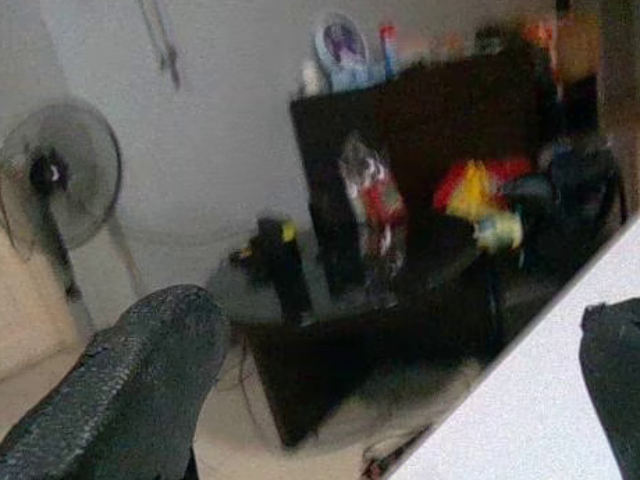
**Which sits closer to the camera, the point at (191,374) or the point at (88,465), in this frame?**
The point at (88,465) is nearer the lens.

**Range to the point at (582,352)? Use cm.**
The camera is 9.7cm from the point at (582,352).

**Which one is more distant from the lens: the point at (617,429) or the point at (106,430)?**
The farther one is the point at (617,429).

